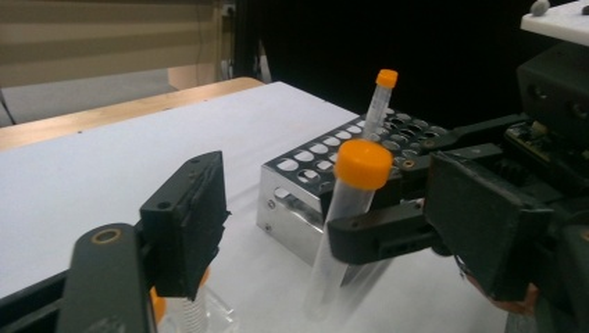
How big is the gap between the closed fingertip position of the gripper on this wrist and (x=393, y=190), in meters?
0.06

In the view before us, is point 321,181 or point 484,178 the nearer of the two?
point 484,178

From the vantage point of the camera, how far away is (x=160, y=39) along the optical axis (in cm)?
154.8

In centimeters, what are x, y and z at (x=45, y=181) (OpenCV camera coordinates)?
(-26.0, 1.5, 31.2)

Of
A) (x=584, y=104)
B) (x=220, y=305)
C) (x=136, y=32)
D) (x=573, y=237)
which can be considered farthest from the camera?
(x=136, y=32)

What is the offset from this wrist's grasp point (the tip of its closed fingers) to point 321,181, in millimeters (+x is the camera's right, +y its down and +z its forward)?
(13, 10, 142)

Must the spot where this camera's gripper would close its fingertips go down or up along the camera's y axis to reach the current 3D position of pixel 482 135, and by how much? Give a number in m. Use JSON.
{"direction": "up", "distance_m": 0.019}

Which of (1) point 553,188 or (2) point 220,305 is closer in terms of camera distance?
(1) point 553,188

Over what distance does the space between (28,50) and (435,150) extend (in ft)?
5.27

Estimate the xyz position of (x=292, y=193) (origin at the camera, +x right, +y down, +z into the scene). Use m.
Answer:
(-0.001, 0.022, 0.250)

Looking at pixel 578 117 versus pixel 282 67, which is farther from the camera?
pixel 282 67

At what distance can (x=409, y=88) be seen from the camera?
106.6cm

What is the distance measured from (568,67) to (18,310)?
0.625 feet

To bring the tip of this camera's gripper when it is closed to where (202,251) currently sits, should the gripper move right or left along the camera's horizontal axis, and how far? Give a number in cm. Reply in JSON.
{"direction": "left", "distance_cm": 3.5}

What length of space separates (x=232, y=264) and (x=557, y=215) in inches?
8.77

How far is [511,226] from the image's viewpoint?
65mm

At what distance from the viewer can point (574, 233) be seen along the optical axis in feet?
0.21

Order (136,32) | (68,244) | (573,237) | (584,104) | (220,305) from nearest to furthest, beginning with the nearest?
(573,237)
(584,104)
(220,305)
(68,244)
(136,32)

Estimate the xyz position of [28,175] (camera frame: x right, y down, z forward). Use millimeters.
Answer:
(-280, 9, 315)

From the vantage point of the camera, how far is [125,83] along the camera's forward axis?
2208mm

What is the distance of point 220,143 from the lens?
421 mm

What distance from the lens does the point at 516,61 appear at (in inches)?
32.46

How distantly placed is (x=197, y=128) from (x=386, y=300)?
1.120 feet

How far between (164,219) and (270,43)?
159.2 centimetres

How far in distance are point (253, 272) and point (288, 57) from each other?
1353 millimetres

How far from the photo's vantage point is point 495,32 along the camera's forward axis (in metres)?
0.84

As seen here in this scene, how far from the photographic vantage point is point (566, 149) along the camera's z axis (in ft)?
0.44
